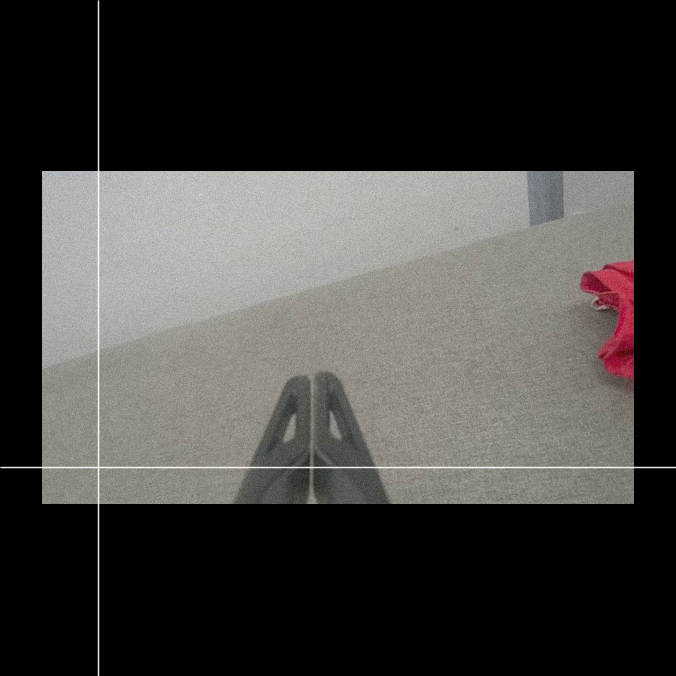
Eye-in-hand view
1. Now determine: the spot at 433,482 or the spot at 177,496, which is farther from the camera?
The spot at 177,496
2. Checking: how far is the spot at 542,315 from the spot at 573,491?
Approximately 143 mm
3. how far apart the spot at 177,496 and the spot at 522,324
Approximately 270 mm
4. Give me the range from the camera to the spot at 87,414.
Approximately 394 mm
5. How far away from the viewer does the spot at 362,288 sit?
Approximately 439 mm
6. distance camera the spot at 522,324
Approximately 318 mm
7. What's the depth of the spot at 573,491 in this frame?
Approximately 214 mm
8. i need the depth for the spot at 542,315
Approximately 320 mm
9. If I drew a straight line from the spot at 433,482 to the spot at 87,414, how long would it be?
Approximately 332 mm
